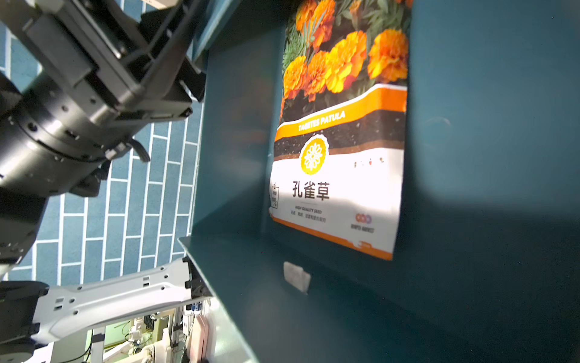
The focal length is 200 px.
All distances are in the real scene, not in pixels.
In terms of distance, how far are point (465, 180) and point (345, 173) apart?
1.85 inches

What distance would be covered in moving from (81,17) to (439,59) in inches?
6.05

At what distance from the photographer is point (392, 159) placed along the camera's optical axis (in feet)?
0.281

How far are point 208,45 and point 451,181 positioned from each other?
5.82 inches

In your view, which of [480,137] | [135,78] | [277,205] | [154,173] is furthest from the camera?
[154,173]

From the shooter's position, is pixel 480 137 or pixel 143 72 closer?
pixel 480 137

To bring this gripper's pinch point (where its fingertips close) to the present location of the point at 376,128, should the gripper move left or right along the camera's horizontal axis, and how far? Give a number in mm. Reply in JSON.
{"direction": "right", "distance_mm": 36}

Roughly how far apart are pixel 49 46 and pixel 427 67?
0.170 meters

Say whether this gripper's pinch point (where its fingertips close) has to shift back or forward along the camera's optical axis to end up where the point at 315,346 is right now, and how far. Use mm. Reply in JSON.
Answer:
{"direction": "back", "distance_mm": 31}

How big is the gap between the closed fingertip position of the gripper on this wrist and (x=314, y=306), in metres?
0.016

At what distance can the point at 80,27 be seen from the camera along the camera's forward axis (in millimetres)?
92

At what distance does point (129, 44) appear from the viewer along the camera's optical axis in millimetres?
101

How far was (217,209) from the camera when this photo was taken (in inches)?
6.72

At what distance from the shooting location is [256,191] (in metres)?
0.189

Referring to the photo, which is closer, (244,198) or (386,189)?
(386,189)

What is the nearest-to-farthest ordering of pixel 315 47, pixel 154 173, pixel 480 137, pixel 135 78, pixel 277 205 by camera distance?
pixel 480 137 → pixel 135 78 → pixel 315 47 → pixel 277 205 → pixel 154 173

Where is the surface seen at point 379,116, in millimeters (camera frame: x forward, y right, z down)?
(87, 37, -28)

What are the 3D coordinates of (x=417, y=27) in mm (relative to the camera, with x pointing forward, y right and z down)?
(87, 53, -64)

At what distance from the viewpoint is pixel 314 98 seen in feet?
0.424

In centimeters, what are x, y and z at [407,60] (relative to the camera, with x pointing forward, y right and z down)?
(8.9, 5.0, -5.2)

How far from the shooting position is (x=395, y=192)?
0.275 ft

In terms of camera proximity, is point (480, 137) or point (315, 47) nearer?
point (480, 137)

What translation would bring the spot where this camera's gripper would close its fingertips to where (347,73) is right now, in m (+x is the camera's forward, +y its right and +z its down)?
(0.010, 0.028, -0.105)

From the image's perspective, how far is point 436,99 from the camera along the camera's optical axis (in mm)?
79

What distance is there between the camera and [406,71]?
0.089 meters

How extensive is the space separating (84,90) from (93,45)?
0.068ft

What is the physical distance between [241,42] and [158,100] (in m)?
0.076
